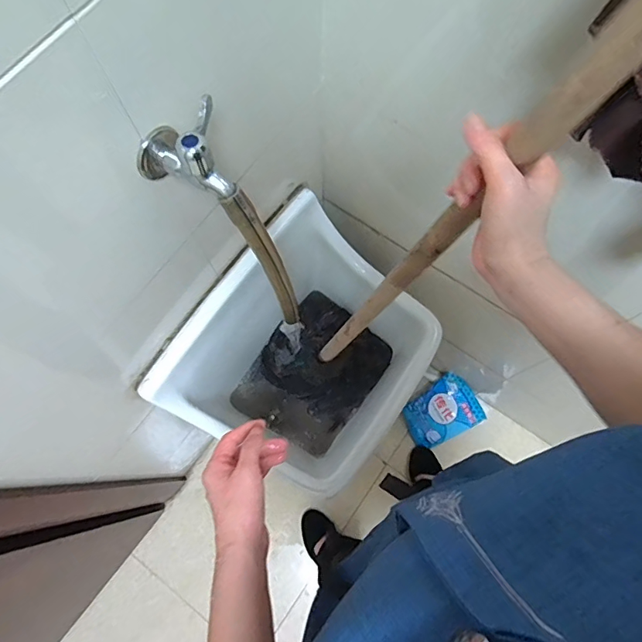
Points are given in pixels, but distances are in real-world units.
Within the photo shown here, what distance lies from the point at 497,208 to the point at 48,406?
107.3cm

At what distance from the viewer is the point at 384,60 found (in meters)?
0.572

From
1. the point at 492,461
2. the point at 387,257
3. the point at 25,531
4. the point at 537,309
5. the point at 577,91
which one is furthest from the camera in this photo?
the point at 387,257

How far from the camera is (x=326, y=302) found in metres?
1.036

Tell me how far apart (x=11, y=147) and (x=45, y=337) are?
0.426 m

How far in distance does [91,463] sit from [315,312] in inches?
24.70

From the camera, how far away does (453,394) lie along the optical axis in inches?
51.61

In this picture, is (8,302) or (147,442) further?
(147,442)

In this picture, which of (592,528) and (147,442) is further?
(147,442)

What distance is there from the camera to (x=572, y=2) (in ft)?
1.302

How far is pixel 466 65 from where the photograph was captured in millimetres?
522

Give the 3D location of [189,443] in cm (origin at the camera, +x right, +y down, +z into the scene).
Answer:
(-36.2, 33.6, 127.3)

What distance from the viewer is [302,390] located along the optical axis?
982mm

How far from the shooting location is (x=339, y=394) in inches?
39.08

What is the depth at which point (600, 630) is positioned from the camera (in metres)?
0.176

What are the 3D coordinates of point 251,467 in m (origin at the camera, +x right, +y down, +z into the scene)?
(-0.064, 0.135, 0.428)

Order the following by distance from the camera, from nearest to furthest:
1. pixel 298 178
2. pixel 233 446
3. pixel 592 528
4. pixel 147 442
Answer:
pixel 592 528, pixel 233 446, pixel 298 178, pixel 147 442

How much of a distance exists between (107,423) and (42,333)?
264mm

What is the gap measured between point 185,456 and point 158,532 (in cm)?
20.2

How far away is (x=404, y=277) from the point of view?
51.8 centimetres

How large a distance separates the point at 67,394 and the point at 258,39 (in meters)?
0.887

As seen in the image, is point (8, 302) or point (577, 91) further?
point (8, 302)

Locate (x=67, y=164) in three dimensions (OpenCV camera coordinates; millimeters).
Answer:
(-596, -368, 1092)
